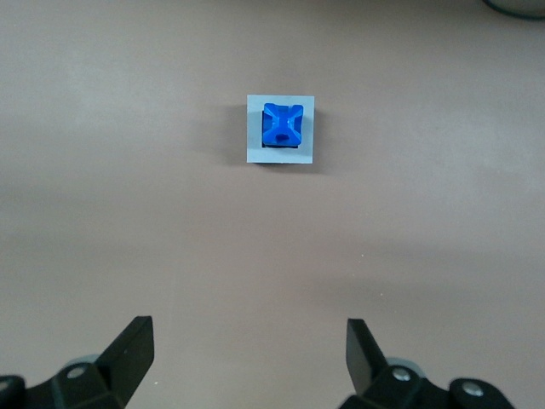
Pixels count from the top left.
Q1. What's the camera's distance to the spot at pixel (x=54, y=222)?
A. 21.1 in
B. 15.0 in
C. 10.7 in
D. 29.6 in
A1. A.

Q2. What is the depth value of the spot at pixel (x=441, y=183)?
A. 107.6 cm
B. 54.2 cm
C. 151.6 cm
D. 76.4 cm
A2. B.

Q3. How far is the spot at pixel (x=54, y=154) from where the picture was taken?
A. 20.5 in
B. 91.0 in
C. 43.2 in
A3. A.

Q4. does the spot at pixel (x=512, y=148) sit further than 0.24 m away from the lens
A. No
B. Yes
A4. B.

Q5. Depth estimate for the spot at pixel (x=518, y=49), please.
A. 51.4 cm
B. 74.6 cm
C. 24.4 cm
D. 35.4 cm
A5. A.

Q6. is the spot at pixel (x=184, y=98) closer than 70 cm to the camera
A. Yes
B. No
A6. A.

